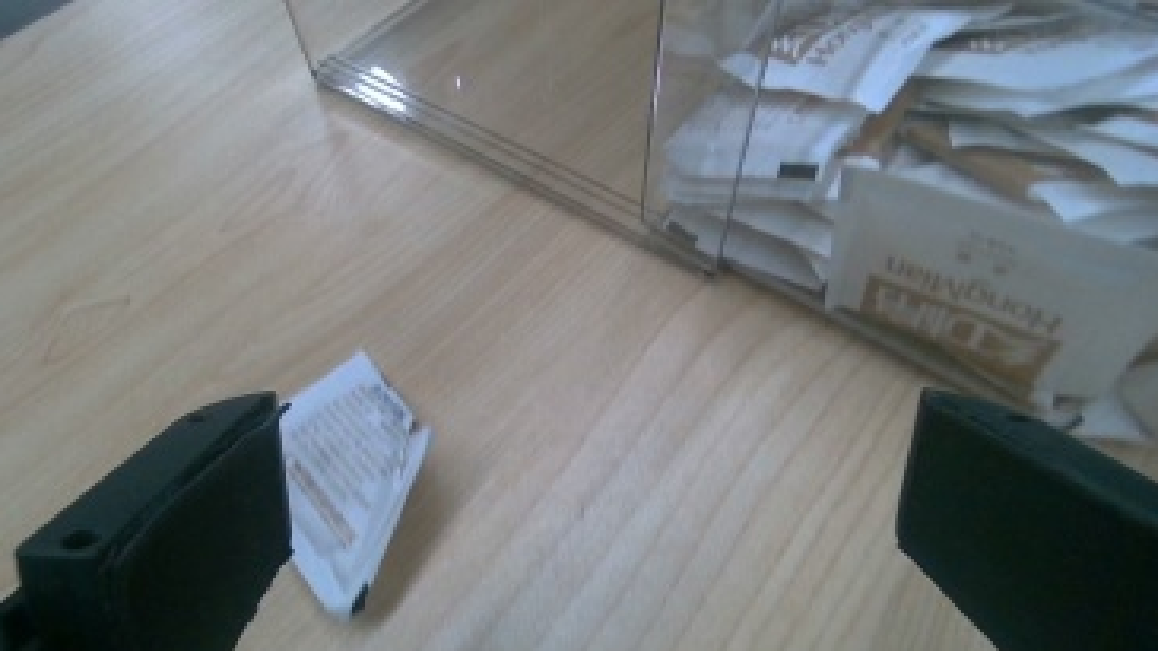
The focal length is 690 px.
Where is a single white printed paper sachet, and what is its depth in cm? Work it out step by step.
Pixel: (347, 474)
Edge pixels: (298, 572), (380, 372)
Apparent size = √((380 − 298)² + (572 − 372)²) = 216 px
Actual size ≈ 5.9 cm
Depth = focal length × actual size ÷ apparent size = 690 × 5.9 ÷ 216 = 18.8 cm
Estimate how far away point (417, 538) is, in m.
0.18
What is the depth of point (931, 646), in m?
0.15
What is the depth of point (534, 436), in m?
0.19
